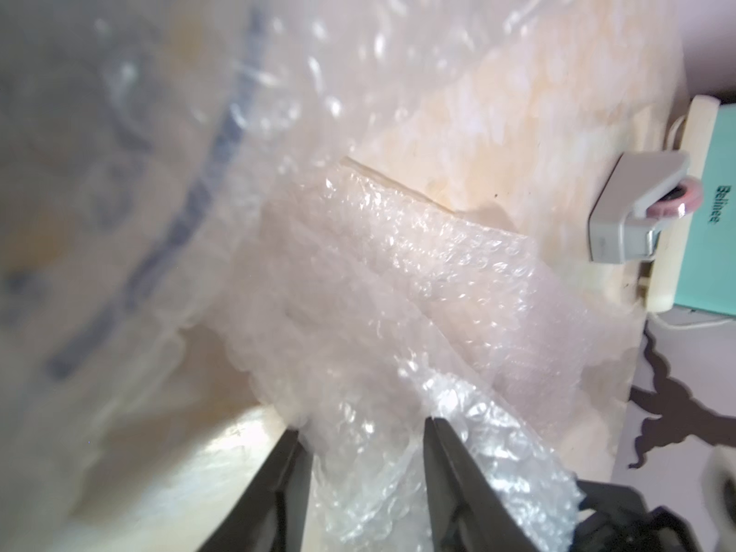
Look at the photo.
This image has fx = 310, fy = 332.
[INFO] which nearer the point at (227, 423) or the point at (23, 444): point at (23, 444)
[INFO] camera-nearest of the point at (120, 367) and the point at (478, 309): point at (120, 367)
[INFO] lens-to-point at (183, 507) distance (cm): 9.3
